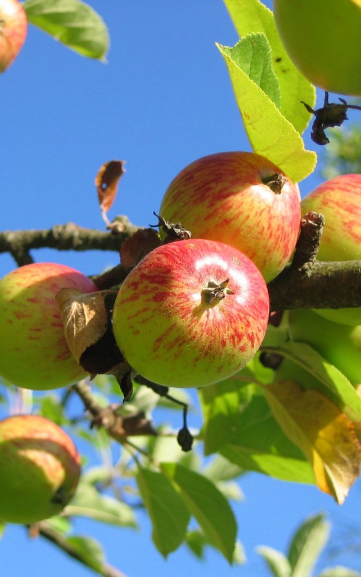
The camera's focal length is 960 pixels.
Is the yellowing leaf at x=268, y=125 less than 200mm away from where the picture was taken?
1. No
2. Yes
1
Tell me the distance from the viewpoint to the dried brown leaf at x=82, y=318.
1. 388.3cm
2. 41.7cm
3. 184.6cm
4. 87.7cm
2
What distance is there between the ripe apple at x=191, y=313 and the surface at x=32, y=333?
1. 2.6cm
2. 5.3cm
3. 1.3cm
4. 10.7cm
4
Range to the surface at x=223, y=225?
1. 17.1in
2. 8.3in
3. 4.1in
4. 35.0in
1
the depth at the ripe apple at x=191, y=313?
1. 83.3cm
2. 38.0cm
2
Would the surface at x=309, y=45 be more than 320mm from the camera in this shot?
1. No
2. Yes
2
